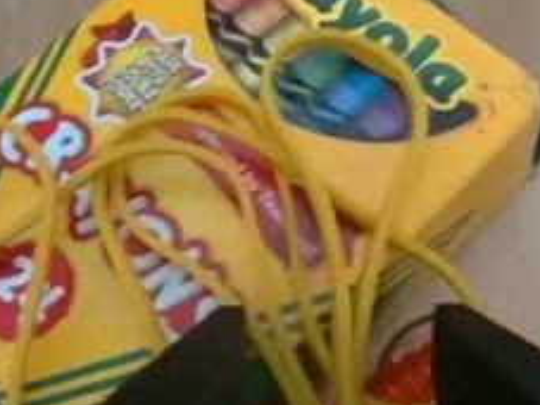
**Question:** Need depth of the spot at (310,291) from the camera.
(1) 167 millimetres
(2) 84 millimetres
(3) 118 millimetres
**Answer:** 3

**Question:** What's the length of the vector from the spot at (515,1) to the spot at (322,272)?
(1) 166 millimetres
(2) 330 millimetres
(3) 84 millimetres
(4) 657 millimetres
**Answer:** 3

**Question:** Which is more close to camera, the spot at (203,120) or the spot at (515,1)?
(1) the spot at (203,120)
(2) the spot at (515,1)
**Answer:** 1

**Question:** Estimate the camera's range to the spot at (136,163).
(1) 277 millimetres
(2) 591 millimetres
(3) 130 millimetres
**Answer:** 3

